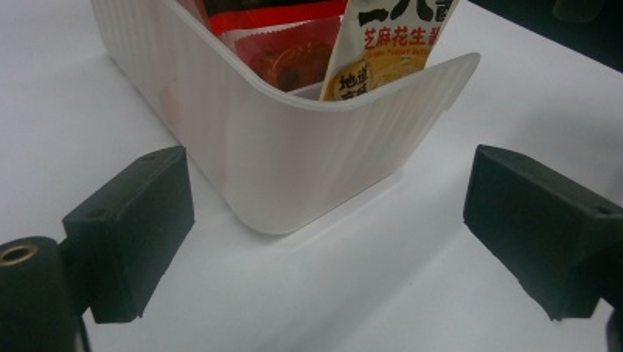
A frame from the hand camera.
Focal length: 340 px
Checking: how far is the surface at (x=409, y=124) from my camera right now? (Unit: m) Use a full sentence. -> The distance from the camera to the surface at (x=409, y=124) is 0.169 m.
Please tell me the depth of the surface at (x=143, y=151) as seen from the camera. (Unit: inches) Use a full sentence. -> The estimated depth of the surface at (x=143, y=151) from the camera is 7.7 in.
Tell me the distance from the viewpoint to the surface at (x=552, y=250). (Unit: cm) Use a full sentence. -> The range from the camera to the surface at (x=552, y=250) is 7.4 cm.
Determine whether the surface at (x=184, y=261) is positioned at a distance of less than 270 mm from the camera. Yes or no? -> yes
